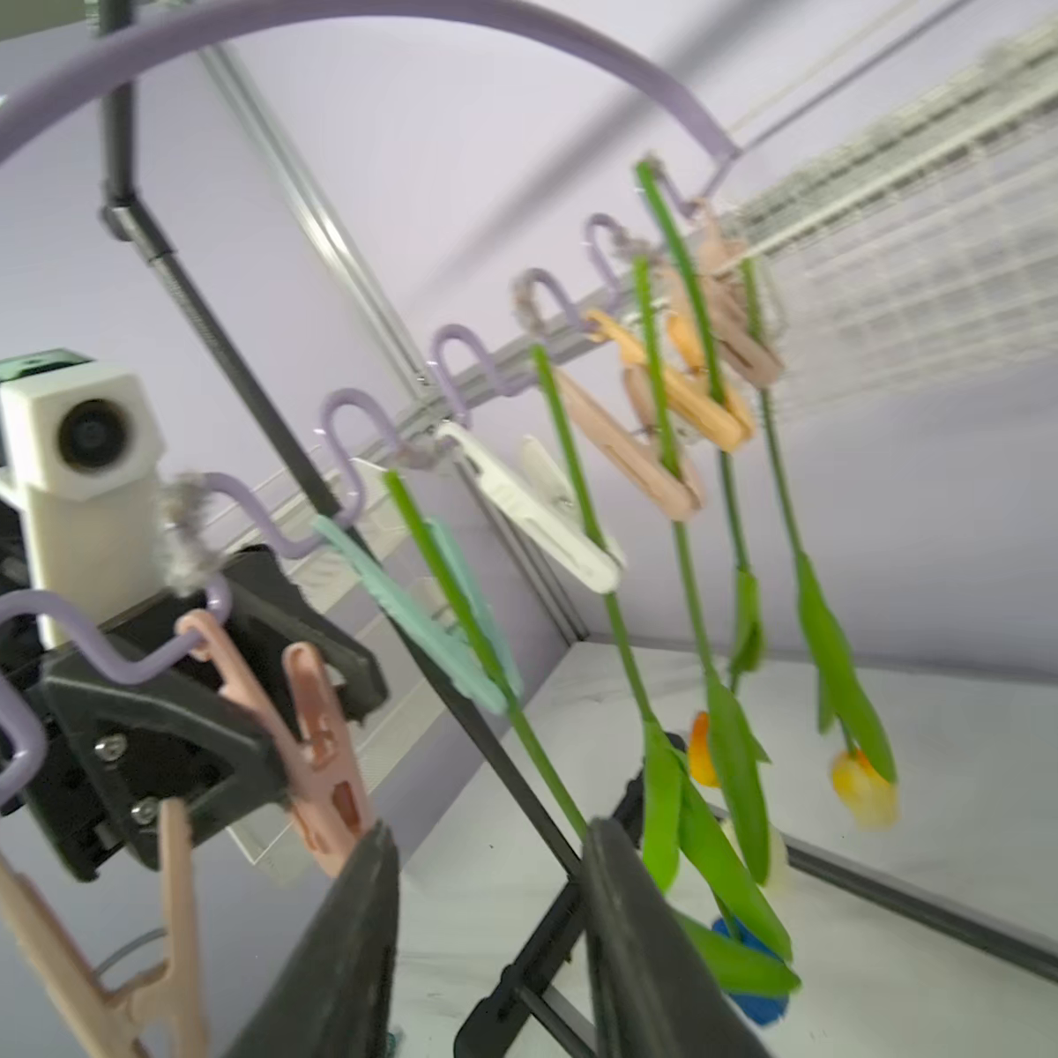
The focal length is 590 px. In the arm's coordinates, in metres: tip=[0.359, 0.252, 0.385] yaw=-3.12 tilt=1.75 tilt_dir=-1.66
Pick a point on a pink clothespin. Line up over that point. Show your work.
Pink clothespin: at (316, 733)
Spot straight below the gripper: below the image
Error right in the image ≈ -0.054 m
Error up in the image ≈ 0.070 m
Image right, in the arm's axes = (cos(yaw), sin(yaw)) = (cos(-3.12), sin(-3.12)) = (-1.000, -0.022)
Image up, in the arm's axes = (-sin(yaw), cos(yaw)) = (0.022, -1.000)
Move = error right × image right + error up × image up = -0.054 × (-1.000, -0.022) + 0.070 × (0.022, -1.000) = (0.056, -0.069) m
New position = tip + move = (0.359, 0.252) + (0.056, -0.069) = (0.415, 0.183) m
Distance to move = √(0.056² + (-0.069)²) = 0.089 m
Lined up before the move (within 0.02 m)? 0.089 ≥ 0.02, so no
